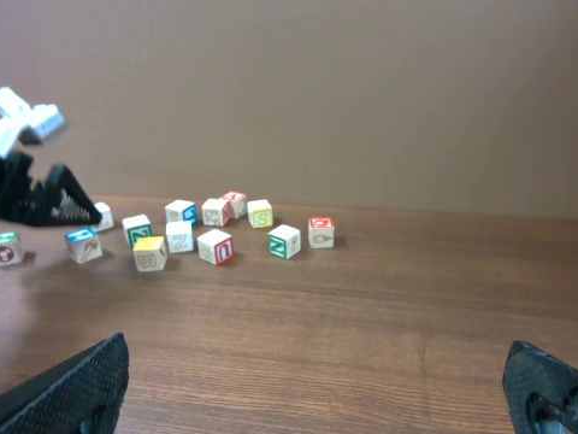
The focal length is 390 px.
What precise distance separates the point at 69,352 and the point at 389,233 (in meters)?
0.40

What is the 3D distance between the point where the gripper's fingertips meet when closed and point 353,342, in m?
0.28

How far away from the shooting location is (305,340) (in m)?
0.36

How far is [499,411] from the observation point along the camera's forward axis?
0.28 metres

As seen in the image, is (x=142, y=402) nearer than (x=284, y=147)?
Yes

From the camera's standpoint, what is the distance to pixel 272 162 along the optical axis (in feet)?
2.03

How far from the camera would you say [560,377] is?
7.1cm

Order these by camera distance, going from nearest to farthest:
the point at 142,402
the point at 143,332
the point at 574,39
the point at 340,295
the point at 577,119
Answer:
the point at 142,402, the point at 143,332, the point at 340,295, the point at 574,39, the point at 577,119

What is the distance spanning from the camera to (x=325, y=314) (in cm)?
39.4

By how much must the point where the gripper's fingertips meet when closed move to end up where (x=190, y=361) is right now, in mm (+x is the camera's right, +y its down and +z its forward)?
(-90, 89, 248)

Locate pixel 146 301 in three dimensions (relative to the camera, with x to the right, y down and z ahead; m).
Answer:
(-0.148, 0.089, 0.420)

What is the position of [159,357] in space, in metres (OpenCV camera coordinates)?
(-0.112, 0.122, 0.349)

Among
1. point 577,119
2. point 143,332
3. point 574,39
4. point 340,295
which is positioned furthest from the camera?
point 577,119

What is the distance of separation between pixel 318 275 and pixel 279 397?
17.2 centimetres

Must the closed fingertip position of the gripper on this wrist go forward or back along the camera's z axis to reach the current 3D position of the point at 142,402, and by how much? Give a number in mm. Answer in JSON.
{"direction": "forward", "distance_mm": 212}

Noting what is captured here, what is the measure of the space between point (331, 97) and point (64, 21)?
39.5 cm

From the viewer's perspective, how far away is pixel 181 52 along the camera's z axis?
56.7 centimetres

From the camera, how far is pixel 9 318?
1.312ft

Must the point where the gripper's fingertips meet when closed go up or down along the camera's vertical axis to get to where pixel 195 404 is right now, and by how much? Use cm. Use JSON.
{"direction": "down", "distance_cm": 10.9}

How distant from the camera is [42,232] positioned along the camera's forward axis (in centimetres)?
56.6

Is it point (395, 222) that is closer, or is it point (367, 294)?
point (367, 294)

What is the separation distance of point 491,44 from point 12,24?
2.210 ft

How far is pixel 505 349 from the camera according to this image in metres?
0.34

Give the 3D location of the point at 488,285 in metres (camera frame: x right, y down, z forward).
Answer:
(0.229, 0.078, 0.431)

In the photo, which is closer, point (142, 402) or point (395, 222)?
point (142, 402)

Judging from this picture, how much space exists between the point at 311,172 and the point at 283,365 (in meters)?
0.35

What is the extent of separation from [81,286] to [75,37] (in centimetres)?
36.9
